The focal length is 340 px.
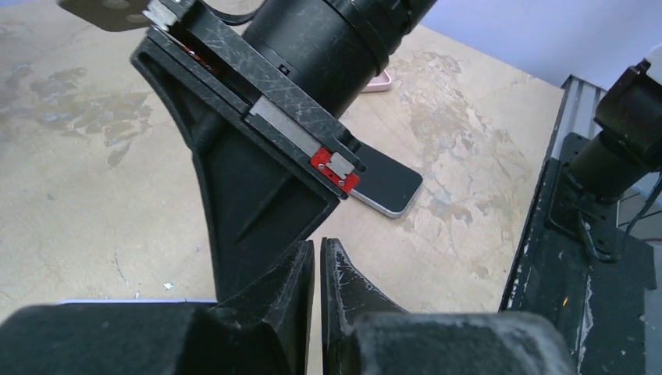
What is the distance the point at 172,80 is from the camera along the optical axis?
131mm

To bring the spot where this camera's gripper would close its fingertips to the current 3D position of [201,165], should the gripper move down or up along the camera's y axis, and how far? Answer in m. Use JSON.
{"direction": "up", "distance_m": 0.036}

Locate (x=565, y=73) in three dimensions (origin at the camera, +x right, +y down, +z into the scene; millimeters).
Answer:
(414, -211, 598)

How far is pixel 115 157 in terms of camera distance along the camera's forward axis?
0.320m

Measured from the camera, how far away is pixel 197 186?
316 mm

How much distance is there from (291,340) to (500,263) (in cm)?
28.6

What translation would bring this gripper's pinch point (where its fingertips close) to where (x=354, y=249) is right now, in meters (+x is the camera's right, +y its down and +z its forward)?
(0.024, 0.028, 0.155)

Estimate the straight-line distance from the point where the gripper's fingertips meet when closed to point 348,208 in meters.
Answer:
0.185

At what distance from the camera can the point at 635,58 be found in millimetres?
537

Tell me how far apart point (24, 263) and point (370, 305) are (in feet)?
0.963

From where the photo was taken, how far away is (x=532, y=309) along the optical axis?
0.956 ft

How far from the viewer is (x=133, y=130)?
0.345m

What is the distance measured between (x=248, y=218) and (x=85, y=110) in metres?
0.322

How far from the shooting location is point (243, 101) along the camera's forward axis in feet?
0.407

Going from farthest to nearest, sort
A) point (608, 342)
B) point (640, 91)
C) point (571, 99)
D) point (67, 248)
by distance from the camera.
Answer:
point (571, 99) > point (640, 91) > point (608, 342) > point (67, 248)

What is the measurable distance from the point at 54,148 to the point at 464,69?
0.565m

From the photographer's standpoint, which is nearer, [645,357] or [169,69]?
[169,69]

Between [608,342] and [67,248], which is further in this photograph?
[608,342]

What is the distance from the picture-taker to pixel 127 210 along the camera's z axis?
288 millimetres

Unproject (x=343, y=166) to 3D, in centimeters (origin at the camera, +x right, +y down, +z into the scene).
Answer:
(0.3, -0.9, 12.5)

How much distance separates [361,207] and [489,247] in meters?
0.133

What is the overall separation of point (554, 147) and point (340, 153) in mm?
450

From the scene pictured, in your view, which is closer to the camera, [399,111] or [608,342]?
[608,342]

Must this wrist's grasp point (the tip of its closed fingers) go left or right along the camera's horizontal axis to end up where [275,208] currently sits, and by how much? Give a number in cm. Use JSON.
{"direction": "left", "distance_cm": 1.9}

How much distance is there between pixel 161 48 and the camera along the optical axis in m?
0.120

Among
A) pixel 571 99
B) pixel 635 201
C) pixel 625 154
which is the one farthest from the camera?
pixel 571 99

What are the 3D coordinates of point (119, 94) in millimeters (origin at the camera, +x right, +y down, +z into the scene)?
(-246, -110, 377)
